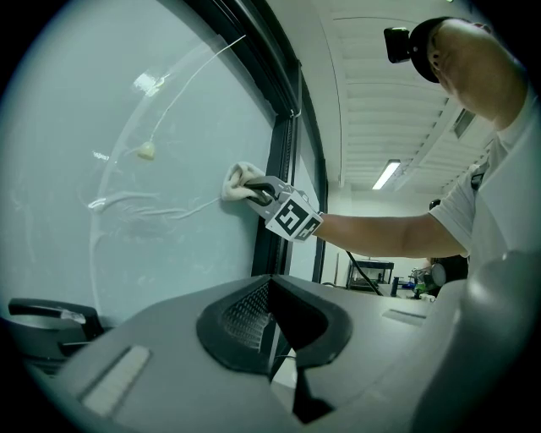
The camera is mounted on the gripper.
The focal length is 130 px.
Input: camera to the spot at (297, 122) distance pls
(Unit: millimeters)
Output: Roughly 512mm
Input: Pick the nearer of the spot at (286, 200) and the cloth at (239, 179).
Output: The spot at (286, 200)
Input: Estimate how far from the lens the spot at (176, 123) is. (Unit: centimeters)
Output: Roughly 17.4cm
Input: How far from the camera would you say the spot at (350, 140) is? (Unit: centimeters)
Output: Roughly 168.1cm
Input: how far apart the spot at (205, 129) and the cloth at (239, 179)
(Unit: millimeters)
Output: Roughly 140mm
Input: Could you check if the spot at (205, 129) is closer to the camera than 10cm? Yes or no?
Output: No
